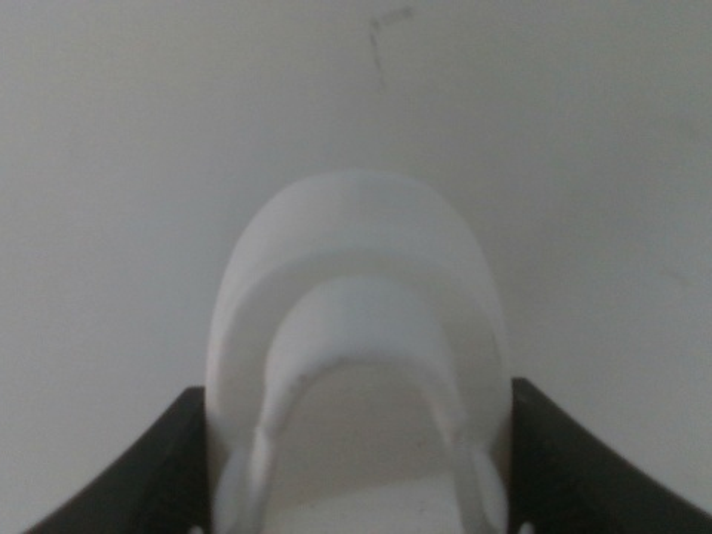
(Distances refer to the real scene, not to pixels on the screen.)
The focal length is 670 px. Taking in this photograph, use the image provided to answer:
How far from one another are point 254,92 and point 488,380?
8.8 cm

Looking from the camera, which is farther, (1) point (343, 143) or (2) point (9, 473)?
(2) point (9, 473)

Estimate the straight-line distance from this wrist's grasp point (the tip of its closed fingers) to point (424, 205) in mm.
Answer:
64

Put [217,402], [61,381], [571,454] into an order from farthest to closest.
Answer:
[61,381] → [217,402] → [571,454]

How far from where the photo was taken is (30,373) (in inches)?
6.72

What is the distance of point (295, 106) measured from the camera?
152 mm

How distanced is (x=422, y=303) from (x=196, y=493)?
0.062 meters

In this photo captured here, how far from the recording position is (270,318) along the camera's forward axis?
13.4 centimetres

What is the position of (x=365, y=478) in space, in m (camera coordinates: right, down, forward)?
(0.001, 0.032, 0.102)

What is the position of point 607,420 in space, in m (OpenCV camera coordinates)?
(0.065, 0.039, 0.175)

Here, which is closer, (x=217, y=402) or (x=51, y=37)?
(x=217, y=402)

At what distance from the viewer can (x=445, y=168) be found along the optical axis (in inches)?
6.16

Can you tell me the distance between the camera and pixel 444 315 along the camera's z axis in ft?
0.491

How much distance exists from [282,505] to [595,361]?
100mm

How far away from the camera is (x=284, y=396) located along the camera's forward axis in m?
0.108

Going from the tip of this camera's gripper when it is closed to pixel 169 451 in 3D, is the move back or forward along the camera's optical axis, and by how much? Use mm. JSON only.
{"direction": "back", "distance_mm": 27}

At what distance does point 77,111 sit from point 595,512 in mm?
136

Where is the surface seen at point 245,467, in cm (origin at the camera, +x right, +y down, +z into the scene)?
(-1.8, 3.3, 11.1)

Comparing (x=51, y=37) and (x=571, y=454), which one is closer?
(x=571, y=454)

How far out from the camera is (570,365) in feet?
0.561

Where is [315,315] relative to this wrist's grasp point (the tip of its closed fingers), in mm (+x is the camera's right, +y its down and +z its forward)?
(-9, -20, 10)

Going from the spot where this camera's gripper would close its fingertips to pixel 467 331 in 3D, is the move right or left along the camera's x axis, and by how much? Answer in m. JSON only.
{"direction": "right", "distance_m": 0.026}

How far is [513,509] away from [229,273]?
8.5cm

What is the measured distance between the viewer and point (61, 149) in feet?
0.516

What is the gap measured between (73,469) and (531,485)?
129mm

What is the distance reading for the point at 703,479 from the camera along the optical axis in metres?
0.178

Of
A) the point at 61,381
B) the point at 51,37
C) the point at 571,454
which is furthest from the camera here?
the point at 61,381
